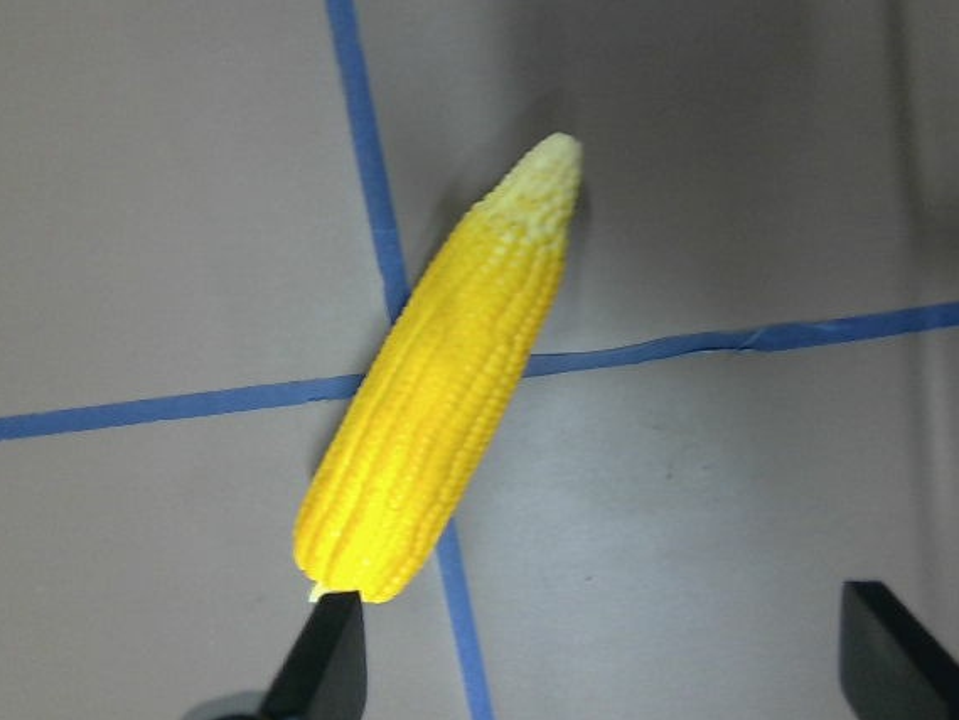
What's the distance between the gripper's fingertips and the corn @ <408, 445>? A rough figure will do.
The Euclidean distance from the gripper fingertips to the corn @ <408, 445> is 12 centimetres.
